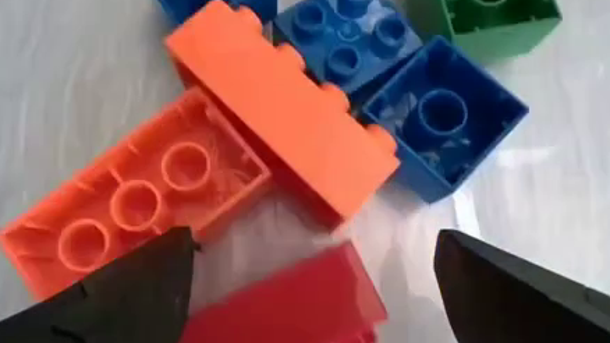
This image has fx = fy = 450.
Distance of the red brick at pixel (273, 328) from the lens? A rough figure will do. About 0.10 m
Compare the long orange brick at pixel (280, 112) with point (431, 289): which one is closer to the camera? The long orange brick at pixel (280, 112)
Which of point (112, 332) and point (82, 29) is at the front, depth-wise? Point (112, 332)
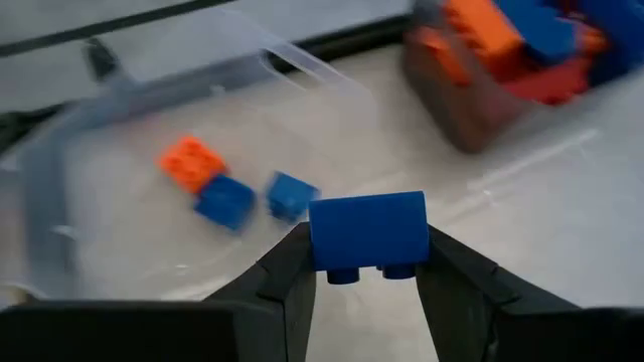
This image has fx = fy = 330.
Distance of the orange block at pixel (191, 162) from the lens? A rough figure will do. About 0.22 m
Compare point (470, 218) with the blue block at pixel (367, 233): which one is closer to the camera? The blue block at pixel (367, 233)
